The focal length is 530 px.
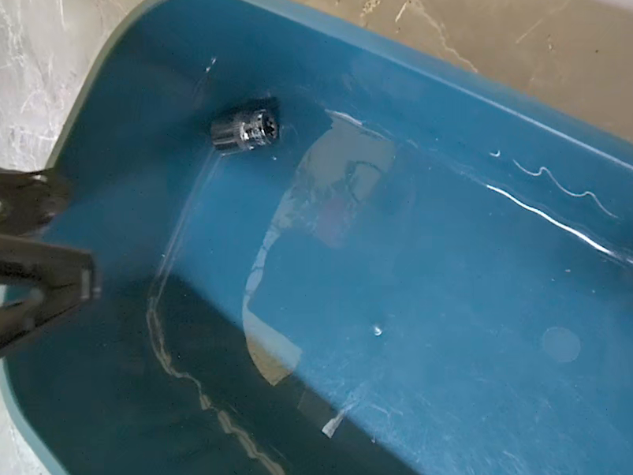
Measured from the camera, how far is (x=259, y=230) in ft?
0.797

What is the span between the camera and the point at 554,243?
17.7cm

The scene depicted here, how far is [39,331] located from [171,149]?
0.110m

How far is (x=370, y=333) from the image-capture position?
0.211m

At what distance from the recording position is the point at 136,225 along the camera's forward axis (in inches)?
9.73

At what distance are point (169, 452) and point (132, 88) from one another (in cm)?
13.2

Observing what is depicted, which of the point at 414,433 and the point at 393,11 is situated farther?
the point at 393,11

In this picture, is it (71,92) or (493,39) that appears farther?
(71,92)

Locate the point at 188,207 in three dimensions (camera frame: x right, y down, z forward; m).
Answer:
(-0.057, -0.013, 0.261)

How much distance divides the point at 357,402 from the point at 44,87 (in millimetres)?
263

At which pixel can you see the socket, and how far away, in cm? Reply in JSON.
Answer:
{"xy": [245, 129], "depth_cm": 23.6}

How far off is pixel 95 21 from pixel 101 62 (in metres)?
0.141

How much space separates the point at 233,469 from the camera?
220mm

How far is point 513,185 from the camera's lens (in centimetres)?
18.2

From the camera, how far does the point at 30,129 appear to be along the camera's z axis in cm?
34.5

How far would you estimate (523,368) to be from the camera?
179mm

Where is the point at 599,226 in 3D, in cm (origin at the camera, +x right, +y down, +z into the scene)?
(9.4, -0.3, 16.3)

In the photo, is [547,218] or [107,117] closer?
[547,218]
